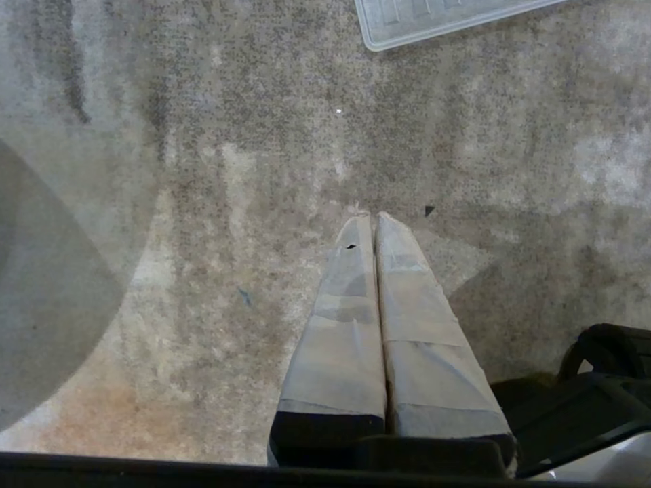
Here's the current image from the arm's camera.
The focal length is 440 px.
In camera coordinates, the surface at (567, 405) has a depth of 0.35 m.
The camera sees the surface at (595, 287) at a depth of 0.53 m.
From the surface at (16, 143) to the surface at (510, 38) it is 0.58 m.
